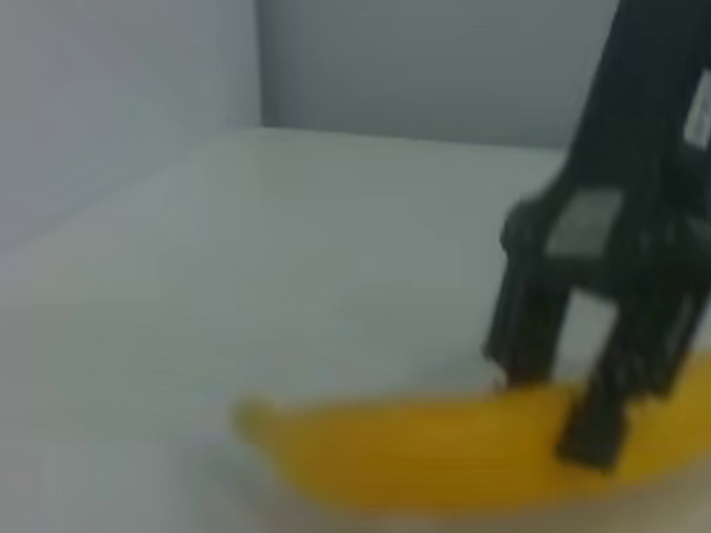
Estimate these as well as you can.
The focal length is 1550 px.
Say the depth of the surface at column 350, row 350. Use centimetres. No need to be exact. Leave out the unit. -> 64
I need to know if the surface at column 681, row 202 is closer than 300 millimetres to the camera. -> No
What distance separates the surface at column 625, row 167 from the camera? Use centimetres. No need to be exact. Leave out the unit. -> 46
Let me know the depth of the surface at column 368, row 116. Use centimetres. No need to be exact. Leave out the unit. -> 100
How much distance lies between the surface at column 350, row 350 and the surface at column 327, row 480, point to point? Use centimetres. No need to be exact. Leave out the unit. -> 17
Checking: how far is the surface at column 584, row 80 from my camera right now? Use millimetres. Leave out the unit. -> 941
